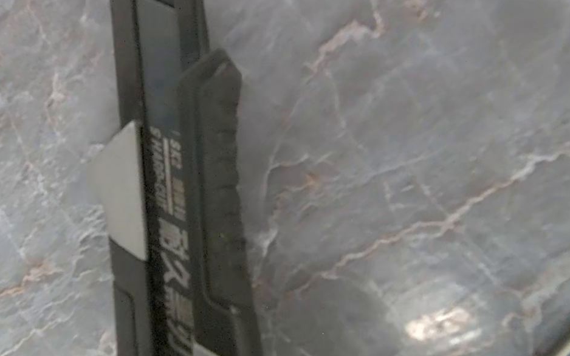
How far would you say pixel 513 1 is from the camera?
9.3 cm

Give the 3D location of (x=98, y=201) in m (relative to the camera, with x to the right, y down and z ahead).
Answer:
(-0.045, 0.005, 0.092)

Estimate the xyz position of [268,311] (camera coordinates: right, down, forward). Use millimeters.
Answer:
(-4, 29, 94)

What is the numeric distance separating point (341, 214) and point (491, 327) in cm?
3.8

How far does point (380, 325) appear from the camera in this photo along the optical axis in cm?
9.5

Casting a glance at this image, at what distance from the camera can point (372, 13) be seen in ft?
0.303

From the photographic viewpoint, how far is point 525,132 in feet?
0.311

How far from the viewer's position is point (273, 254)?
0.094 meters

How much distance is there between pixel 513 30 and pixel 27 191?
11.1 cm

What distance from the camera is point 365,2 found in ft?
0.303

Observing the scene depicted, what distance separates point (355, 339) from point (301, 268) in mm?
19

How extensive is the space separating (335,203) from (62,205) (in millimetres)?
65

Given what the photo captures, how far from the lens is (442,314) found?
3.77 inches

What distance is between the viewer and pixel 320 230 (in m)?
0.094

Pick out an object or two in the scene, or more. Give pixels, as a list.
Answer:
- art knife (188, 232)
